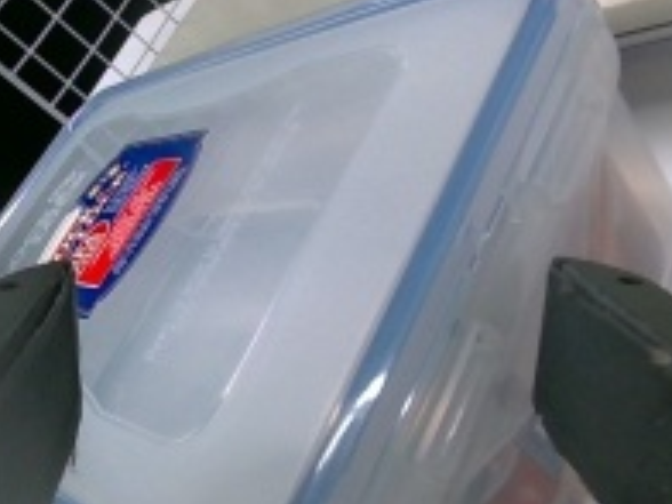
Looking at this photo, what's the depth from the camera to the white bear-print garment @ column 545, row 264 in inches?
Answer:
not in this picture
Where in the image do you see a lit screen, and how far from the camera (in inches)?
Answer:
not found
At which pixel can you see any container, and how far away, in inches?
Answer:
column 324, row 245, 4.6 inches
